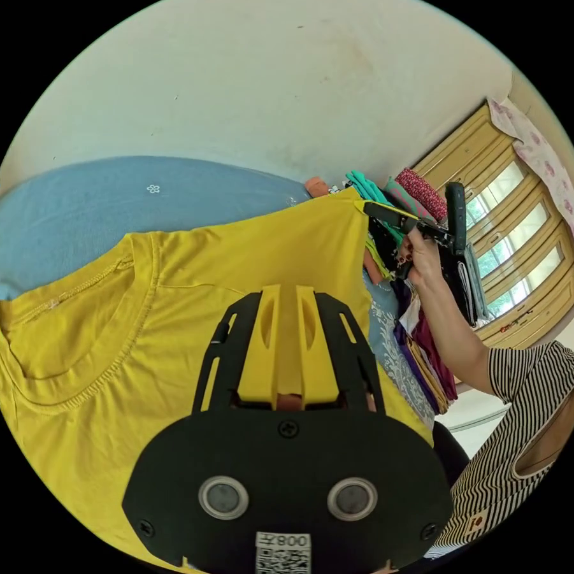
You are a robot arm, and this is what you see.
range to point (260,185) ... 23 in
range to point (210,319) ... 10 in
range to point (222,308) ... 11 in
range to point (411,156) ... 45 in
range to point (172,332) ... 8 in
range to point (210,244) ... 12 in
